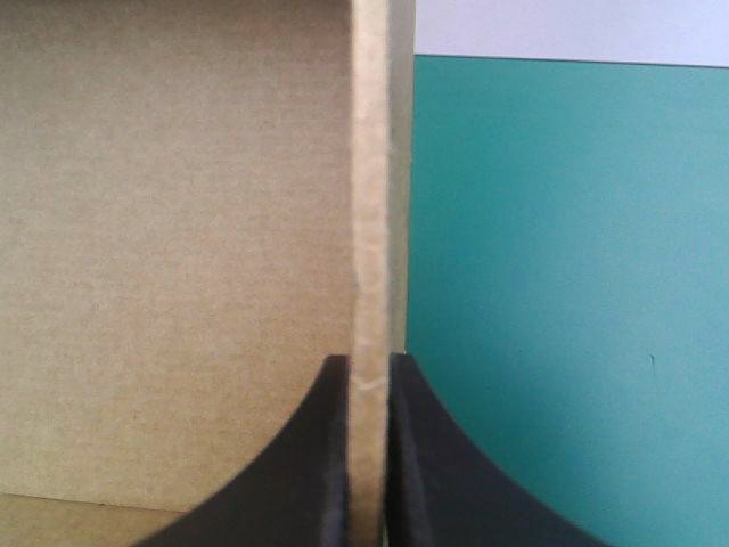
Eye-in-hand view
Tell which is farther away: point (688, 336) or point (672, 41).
That's point (672, 41).
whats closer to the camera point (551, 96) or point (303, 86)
Point (303, 86), I think.
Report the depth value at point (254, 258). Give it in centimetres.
18.2 centimeters or so.
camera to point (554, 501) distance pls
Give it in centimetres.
Around 33.0 centimeters.
